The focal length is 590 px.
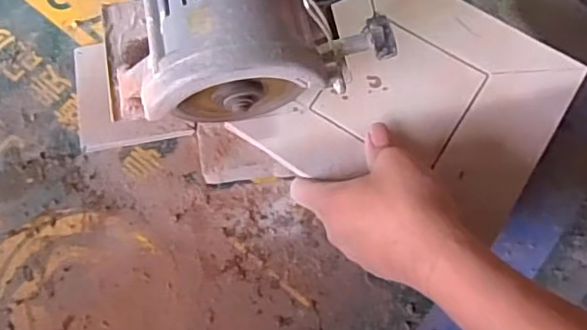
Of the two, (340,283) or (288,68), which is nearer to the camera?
(288,68)

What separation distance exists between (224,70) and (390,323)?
244 millimetres

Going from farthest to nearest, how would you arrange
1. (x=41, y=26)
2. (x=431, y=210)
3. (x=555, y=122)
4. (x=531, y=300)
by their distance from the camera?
(x=41, y=26) → (x=555, y=122) → (x=431, y=210) → (x=531, y=300)

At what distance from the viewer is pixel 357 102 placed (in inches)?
17.89

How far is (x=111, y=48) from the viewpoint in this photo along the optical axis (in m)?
0.418

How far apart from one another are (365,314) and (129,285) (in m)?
0.186

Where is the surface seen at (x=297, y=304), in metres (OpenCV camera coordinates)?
(0.002, 0.107, 0.468)

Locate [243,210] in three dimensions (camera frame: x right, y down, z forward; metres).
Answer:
(-0.043, 0.036, 0.486)

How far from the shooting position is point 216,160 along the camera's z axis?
449 mm

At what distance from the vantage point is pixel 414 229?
14.26 inches

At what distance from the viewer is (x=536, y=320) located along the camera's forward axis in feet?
1.059

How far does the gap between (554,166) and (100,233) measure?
1.248 feet

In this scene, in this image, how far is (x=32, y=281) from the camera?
464 millimetres

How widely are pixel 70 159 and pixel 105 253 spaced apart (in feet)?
0.289

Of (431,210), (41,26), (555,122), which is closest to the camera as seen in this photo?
(431,210)

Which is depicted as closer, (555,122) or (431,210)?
(431,210)

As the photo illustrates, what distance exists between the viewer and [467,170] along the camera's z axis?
0.447 metres

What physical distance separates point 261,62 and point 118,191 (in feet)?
0.698

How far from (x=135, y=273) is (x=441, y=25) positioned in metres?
0.314

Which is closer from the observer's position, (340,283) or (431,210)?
(431,210)

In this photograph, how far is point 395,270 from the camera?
386mm

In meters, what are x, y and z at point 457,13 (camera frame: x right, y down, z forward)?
(0.132, -0.123, 0.475)

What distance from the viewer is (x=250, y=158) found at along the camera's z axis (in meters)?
0.452
